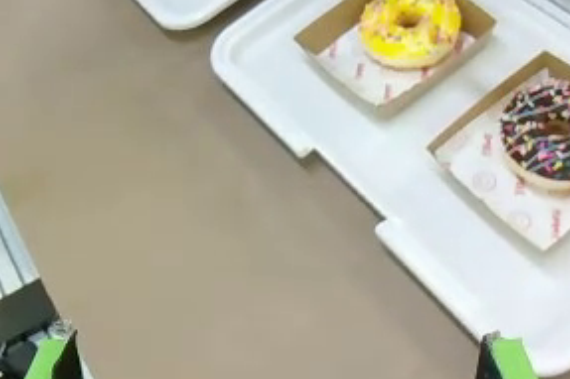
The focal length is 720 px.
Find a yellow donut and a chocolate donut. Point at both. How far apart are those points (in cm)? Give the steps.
Yellow donut: pixel (412, 24), depth ≈ 64.6 cm
Chocolate donut: pixel (557, 124), depth ≈ 52.3 cm
Difference across the image ≈ 13.0 cm
Depth difference = 64.6 - 52.3 = 12.3 cm
Straight-line distance = √(difference across the image² + depth difference²) = √(13.0² + 12.3²) = 17.9 cm
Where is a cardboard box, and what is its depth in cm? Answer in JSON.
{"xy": [386, 90], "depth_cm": 62.4}
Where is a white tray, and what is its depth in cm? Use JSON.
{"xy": [561, 298], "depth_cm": 47.7}
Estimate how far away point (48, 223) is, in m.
0.68
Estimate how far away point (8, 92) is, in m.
0.81
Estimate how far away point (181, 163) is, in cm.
66.9
